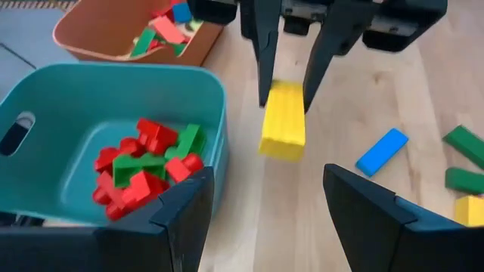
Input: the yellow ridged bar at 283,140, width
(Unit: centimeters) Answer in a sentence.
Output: The estimated width of the yellow ridged bar at 283,140 is 2.3 centimeters.
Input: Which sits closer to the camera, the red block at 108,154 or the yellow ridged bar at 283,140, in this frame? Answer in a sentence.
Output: Depth-wise, of the red block at 108,154 and the yellow ridged bar at 283,140, the nearer is the yellow ridged bar.
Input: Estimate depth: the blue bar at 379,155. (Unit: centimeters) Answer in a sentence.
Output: From the lens, the blue bar at 379,155 is about 31.5 centimeters away.
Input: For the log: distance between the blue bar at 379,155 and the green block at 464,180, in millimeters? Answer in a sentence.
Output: Between the blue bar at 379,155 and the green block at 464,180, the distance is 96 millimeters.
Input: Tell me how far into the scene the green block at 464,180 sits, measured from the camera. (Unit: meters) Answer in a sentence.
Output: In this image, the depth of the green block at 464,180 is roughly 0.287 meters.
